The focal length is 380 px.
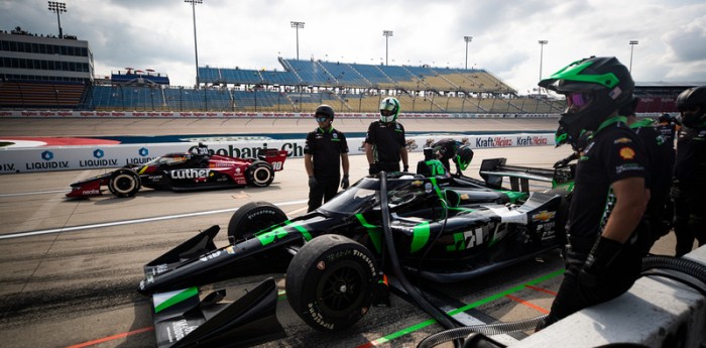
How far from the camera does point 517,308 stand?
11.8 ft

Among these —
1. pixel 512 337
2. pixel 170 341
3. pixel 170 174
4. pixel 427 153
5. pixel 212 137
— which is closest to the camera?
pixel 170 341

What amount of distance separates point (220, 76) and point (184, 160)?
4401cm

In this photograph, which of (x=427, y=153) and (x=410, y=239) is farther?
(x=427, y=153)

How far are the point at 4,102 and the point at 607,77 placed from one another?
152ft

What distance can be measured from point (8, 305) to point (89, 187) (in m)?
6.29

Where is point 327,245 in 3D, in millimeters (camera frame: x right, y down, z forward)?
(-203, 566, 2988)

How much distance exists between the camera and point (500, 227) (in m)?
4.25

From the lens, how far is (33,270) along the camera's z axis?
4586 millimetres

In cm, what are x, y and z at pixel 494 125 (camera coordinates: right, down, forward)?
(1509, -516, 4028)

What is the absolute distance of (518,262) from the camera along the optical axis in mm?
4418

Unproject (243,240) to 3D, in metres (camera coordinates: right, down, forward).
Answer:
(-1.12, 0.68, 3.88)

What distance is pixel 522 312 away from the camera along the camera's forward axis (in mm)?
3512

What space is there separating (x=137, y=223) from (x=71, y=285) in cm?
283

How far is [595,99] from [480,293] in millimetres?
2411

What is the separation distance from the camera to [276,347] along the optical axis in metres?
2.97

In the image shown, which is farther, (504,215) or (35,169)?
(35,169)

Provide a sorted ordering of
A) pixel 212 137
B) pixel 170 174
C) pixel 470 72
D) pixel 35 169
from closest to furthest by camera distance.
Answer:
pixel 170 174, pixel 35 169, pixel 212 137, pixel 470 72

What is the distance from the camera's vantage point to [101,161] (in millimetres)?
14836

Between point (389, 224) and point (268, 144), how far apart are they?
48.0ft

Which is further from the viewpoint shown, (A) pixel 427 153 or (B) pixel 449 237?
(A) pixel 427 153

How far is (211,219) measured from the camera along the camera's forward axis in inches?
281

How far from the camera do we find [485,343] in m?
2.04
